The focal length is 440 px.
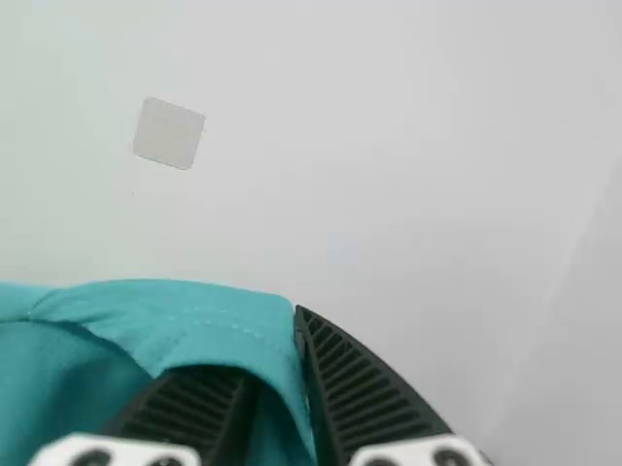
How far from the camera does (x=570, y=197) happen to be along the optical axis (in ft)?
1.82

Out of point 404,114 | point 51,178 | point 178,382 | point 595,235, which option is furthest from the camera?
point 595,235

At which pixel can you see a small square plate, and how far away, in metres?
(169, 132), 0.428 metres

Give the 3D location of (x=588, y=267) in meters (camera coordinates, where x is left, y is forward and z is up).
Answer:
(-0.336, 0.553, -0.043)

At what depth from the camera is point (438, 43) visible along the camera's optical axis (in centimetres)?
46.0

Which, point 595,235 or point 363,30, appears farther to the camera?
point 595,235

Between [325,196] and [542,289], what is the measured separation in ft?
1.11

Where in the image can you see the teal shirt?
[147, 330]

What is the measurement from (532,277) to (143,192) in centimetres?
49.2

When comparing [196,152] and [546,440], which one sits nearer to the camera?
[196,152]

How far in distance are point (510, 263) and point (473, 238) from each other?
0.07m

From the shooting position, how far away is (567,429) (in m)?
0.55

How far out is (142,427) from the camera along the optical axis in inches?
3.13

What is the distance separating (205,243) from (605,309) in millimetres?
474

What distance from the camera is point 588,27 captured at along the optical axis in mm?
486

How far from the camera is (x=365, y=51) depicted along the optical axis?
449 millimetres

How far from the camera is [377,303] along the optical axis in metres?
0.55

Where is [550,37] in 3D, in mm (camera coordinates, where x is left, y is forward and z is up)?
(-252, 481, 215)

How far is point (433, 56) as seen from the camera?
464 mm
